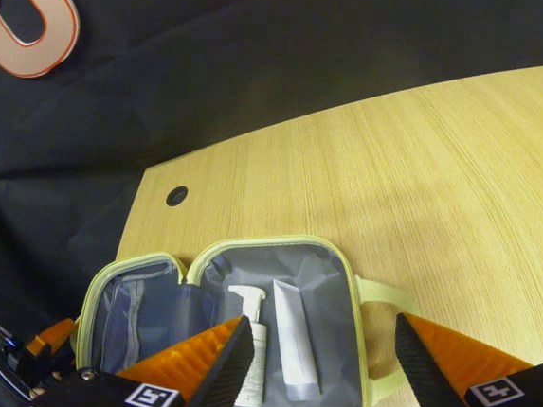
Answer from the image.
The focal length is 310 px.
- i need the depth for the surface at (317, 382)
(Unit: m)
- 0.263 metres.
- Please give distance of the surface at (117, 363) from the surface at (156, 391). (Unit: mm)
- 399 millimetres.
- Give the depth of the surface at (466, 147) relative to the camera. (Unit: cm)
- 41.8 centimetres.
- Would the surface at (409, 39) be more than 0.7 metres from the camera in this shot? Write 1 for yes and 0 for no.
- 0
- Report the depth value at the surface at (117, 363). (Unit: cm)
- 35.2 centimetres.
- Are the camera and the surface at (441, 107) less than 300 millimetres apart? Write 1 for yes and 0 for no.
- 0
